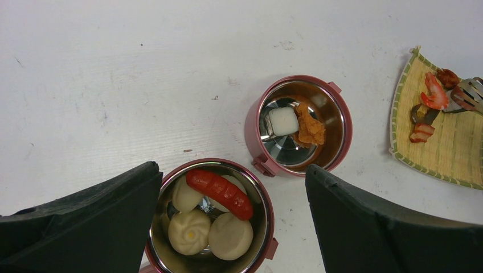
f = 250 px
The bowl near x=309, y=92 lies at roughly 37.5 centimetres from the camera.
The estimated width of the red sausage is 2.7 centimetres.
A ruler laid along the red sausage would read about 9.3 centimetres.
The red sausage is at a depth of 28.3 centimetres.
